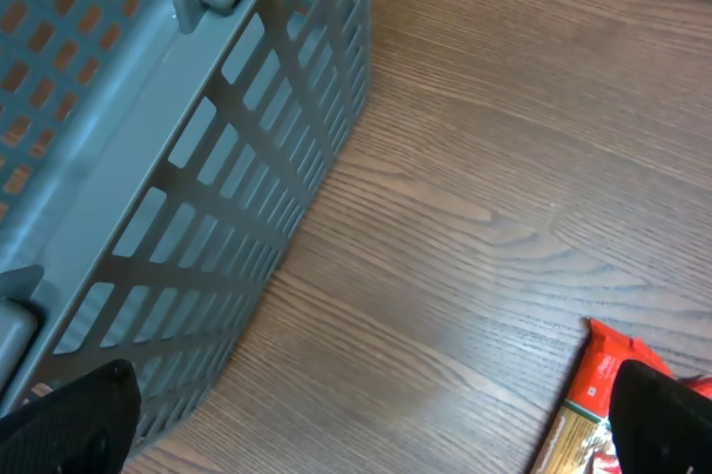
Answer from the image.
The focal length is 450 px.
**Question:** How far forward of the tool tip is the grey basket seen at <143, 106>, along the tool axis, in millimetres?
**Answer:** 49 mm.

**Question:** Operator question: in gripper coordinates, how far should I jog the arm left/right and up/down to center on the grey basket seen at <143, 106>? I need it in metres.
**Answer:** Left 0.059 m, then up 0.049 m.

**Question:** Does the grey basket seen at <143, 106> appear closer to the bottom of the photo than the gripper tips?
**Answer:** No.

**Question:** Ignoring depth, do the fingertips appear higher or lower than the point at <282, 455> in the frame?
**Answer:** Higher.

